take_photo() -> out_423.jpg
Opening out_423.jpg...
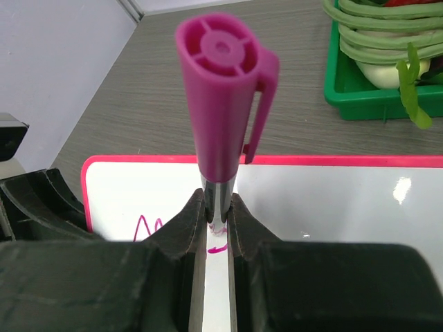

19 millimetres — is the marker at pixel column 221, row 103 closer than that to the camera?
no

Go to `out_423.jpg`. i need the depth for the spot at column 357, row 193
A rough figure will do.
144 millimetres

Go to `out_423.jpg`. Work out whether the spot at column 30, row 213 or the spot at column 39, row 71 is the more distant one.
the spot at column 39, row 71

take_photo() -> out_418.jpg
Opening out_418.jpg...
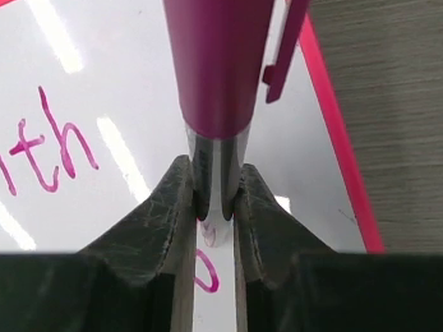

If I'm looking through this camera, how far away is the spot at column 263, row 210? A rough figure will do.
104 millimetres

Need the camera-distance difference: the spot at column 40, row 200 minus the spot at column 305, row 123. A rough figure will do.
37 millimetres

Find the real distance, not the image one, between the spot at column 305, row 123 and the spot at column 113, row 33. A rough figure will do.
76 millimetres

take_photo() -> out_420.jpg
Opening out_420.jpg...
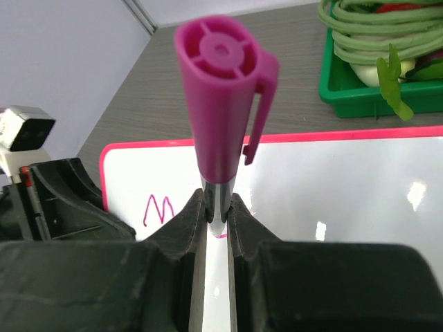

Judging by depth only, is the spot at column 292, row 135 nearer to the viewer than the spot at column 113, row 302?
no

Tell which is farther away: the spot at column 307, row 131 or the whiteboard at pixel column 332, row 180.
the spot at column 307, row 131

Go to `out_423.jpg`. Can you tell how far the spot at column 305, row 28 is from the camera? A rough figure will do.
446 millimetres

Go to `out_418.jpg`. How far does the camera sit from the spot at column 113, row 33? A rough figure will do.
176 millimetres

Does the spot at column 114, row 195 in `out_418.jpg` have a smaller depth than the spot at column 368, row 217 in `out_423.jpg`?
no

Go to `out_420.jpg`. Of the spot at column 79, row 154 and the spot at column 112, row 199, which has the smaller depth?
the spot at column 112, row 199

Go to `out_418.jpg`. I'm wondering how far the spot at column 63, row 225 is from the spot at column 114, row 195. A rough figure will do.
28 millimetres

